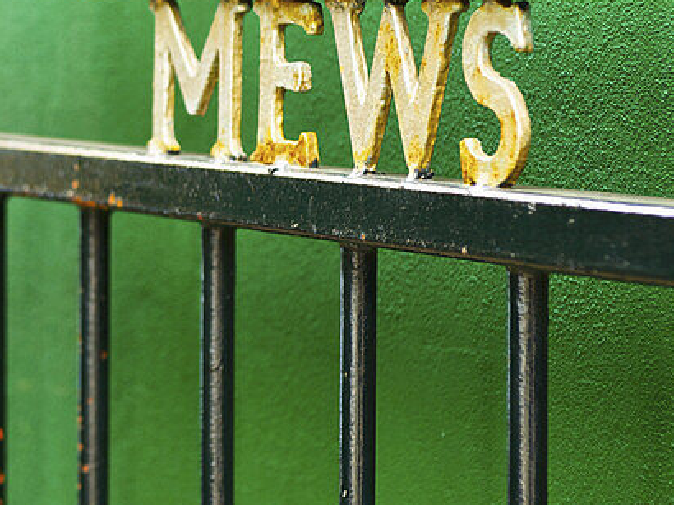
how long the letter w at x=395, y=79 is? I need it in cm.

Around 7 centimetres, longest side.

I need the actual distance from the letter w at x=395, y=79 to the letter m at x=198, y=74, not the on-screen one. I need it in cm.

approx 14 centimetres

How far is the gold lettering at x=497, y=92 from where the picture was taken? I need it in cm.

Its depth is about 115 centimetres.

